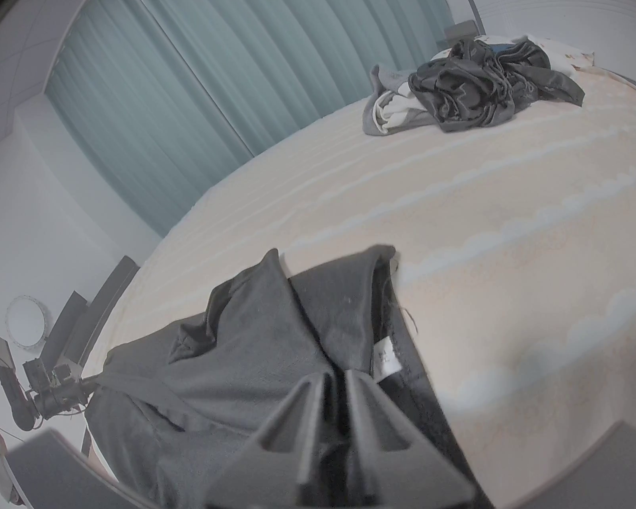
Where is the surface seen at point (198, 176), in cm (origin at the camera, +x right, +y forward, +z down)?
(-106.9, 165.4, -70.6)

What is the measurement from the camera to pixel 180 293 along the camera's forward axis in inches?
12.02

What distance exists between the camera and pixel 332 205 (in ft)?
0.757

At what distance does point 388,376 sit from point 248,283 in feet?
0.509

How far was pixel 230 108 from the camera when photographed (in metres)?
1.271

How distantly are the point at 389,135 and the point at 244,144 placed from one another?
1.482 metres

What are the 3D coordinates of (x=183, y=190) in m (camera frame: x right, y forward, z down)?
(-1.296, 1.757, -0.629)

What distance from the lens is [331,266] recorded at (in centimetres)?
16.4

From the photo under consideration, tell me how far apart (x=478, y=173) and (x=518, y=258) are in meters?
0.102

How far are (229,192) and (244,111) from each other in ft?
3.276

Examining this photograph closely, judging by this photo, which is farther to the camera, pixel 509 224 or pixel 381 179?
pixel 381 179

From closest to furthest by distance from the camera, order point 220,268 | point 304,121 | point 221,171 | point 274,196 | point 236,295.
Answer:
1. point 236,295
2. point 220,268
3. point 274,196
4. point 304,121
5. point 221,171

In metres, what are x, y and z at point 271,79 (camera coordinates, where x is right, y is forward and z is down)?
(-0.322, 1.135, -1.175)

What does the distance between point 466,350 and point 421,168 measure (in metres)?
0.186

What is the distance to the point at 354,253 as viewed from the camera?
159 millimetres

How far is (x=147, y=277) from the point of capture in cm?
58.3

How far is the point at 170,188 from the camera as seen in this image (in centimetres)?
173.8

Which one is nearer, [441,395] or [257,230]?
[441,395]

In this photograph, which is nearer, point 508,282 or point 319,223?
point 508,282

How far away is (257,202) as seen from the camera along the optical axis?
40.0 cm

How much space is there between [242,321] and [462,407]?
18.0 centimetres

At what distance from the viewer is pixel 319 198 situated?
0.260 m

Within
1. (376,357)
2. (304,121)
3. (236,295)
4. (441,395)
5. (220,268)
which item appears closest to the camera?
(441,395)
